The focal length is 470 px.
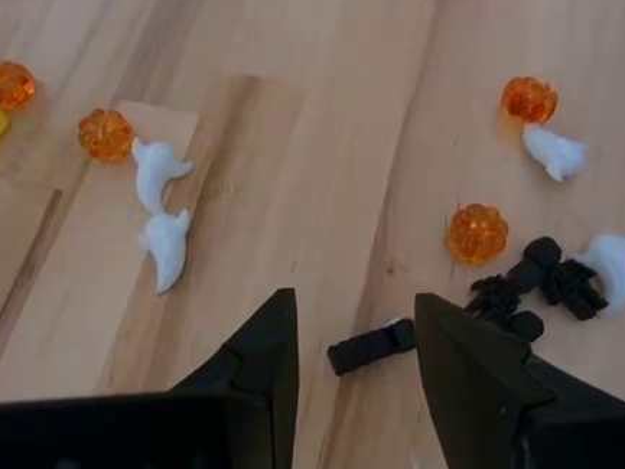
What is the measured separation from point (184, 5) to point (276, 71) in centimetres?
6.5

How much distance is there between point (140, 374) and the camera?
187 mm

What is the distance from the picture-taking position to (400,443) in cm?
16.9

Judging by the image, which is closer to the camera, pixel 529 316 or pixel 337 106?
pixel 529 316

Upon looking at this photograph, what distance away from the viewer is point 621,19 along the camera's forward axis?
21.1 centimetres

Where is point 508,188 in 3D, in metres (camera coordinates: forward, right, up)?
(0.193, 0.083, 0.020)

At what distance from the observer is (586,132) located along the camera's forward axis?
0.197 meters

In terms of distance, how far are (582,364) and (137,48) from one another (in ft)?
0.800

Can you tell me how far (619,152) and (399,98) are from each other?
9.8 centimetres

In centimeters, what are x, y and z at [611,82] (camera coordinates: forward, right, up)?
(20.2, 13.5, 6.8)

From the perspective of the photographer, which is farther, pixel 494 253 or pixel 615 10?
pixel 615 10

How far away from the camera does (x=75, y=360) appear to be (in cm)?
19.2

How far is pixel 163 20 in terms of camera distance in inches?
9.40

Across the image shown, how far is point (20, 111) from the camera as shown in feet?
0.758

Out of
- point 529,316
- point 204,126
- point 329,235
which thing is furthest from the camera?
point 204,126

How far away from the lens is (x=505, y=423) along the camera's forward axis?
0.067 m

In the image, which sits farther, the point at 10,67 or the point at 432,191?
the point at 10,67

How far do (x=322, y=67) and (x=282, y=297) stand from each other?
15.3 centimetres

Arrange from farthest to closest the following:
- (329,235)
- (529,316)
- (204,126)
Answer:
(204,126)
(329,235)
(529,316)

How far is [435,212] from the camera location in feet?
0.636

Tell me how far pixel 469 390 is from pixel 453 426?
1.0 cm

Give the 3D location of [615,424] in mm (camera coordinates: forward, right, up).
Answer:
(47, 32, -20)

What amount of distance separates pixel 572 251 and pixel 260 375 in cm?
16.2
